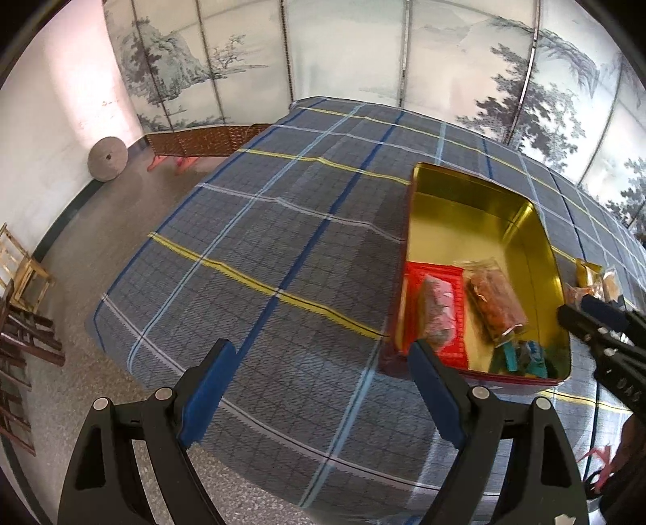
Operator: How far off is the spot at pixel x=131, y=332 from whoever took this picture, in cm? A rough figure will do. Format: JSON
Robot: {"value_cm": 20}
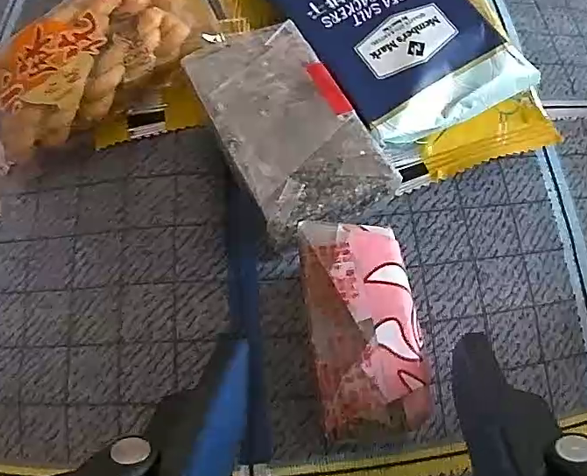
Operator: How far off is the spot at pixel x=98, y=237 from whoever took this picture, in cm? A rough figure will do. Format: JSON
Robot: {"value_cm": 16}
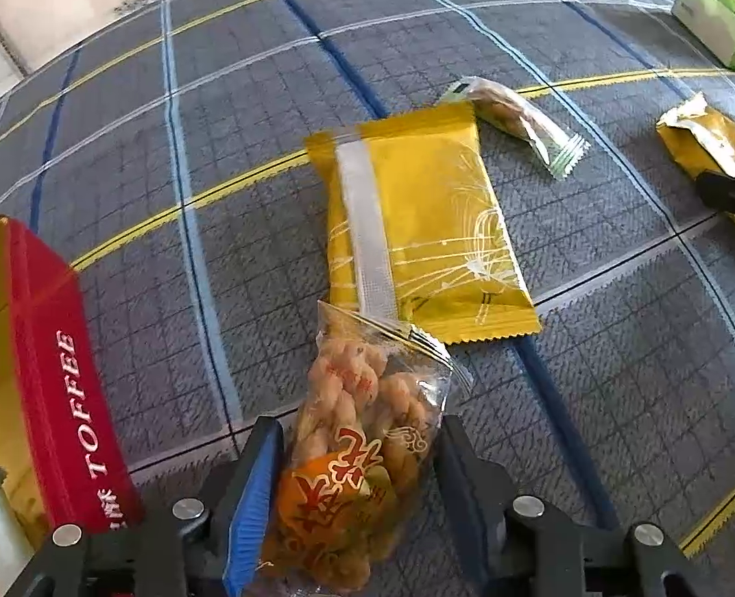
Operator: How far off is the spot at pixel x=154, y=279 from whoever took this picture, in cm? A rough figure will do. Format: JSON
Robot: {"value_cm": 17}
